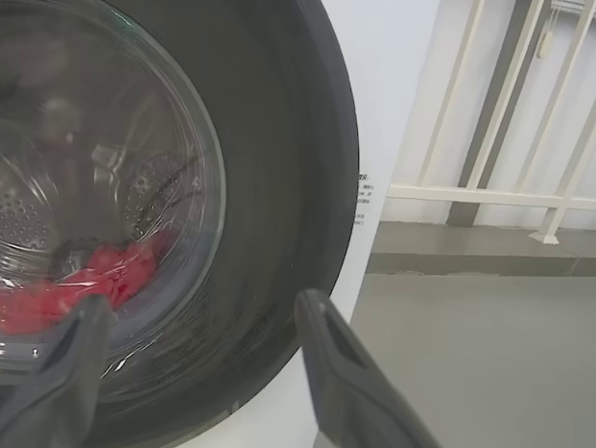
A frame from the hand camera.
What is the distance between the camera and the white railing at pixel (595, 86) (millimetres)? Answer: 1780 millimetres
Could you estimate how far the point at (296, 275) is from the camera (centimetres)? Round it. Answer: 39 centimetres
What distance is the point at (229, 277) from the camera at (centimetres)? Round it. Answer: 39 centimetres
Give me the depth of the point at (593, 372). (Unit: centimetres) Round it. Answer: 124 centimetres
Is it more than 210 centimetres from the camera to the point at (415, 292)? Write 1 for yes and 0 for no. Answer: 0
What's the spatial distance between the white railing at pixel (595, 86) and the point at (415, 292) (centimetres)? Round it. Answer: 96 centimetres
